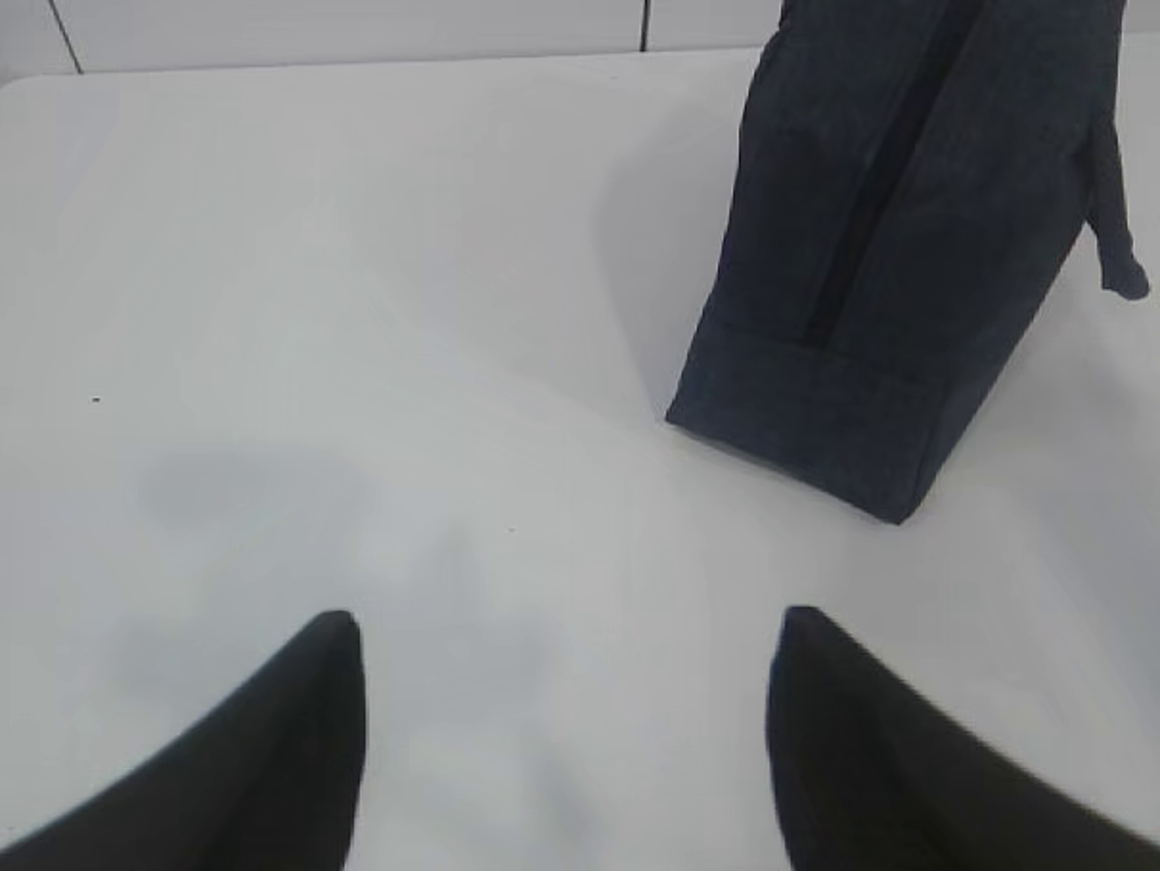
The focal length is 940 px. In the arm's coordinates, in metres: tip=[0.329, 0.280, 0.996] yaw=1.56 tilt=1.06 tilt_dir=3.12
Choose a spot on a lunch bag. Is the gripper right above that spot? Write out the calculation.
Lunch bag: pixel (914, 249)
Going straight down, the gripper lands: below the image
Gap right in the image ≈ 0.127 m
Gap up in the image ≈ 0.208 m
Image right, in the arm's axes = (cos(yaw), sin(yaw)) = (cos(1.56), sin(1.56)) = (0.011, 1.000)
Image up, in the arm's axes = (-sin(yaw), cos(yaw)) = (-1.000, 0.011)
Move = gap right × image right + gap up × image up = 0.127 × (0.011, 1.000) + 0.208 × (-1.000, 0.011) = (-0.207, 0.129) m
New position = tip + move = (0.329, 0.280) + (-0.207, 0.129) = (0.122, 0.409) m
Distance to move = √((-0.207)² + 0.129²) = 0.244 m
Lined up (within 0.02 m)? 0.244 ≥ 0.02, so no
